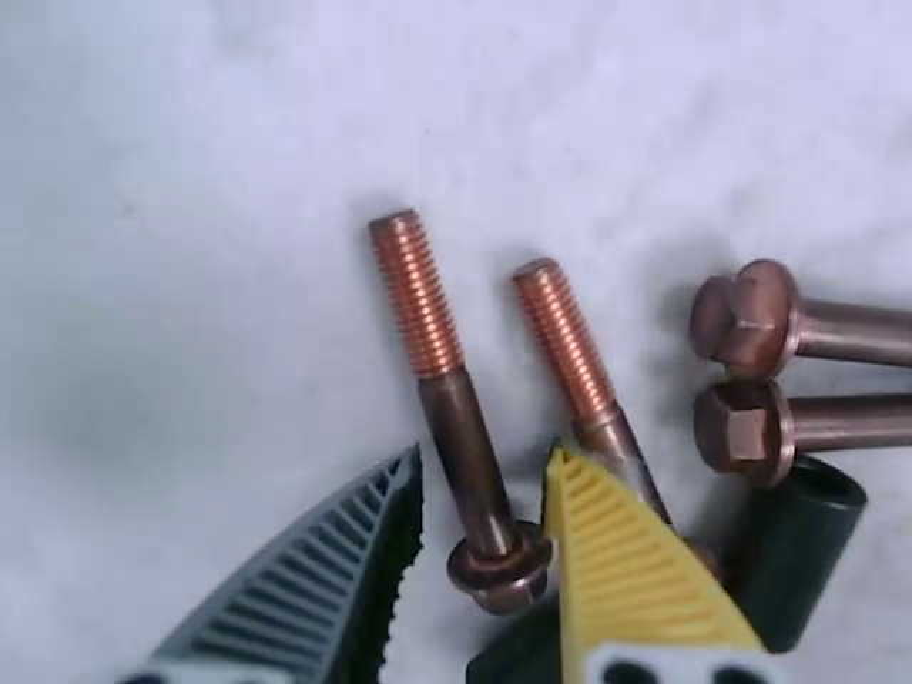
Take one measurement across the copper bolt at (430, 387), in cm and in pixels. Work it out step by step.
Actual size ~ 7.9 cm
Opposite edges: (369, 234), (519, 609)
Size in the image = sqrt((519 - 369)**2 + (609 - 234)**2) = 404 px
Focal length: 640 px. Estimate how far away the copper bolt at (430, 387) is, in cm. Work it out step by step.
Depth = focal length * actual size / size in the image = 640 * 7.9 / 404 = 12.5 cm
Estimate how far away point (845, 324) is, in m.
0.117
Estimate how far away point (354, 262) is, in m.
0.125
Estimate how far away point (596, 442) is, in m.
0.127
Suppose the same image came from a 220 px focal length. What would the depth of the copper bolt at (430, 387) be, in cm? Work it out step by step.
Depth = focal length * actual size / size in the image = 220 * 7.9 / 404 = 4.3 cm
